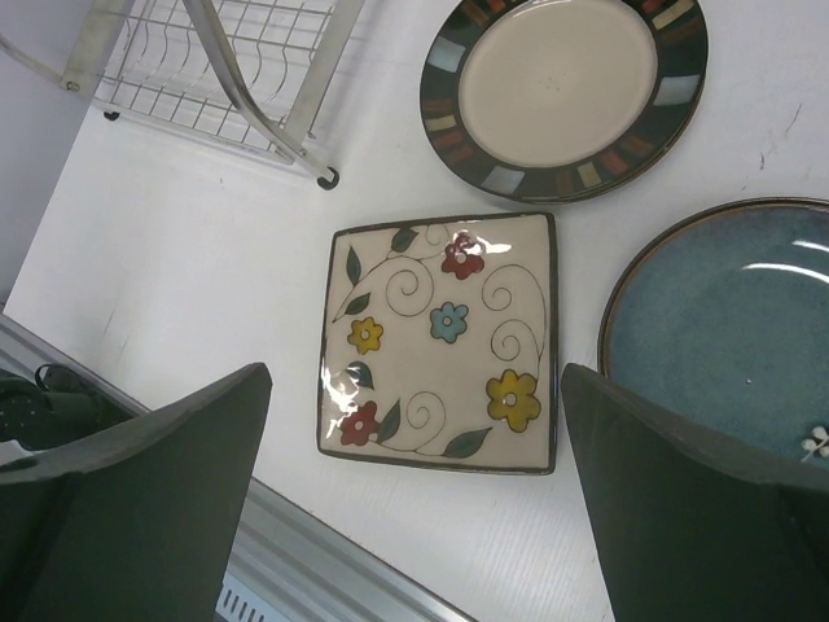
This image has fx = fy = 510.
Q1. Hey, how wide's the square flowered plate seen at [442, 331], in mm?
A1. 211 mm

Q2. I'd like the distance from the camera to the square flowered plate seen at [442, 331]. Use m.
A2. 0.443 m

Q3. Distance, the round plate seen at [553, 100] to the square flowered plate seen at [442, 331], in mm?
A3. 213 mm

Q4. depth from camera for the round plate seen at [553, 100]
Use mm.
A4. 416 mm

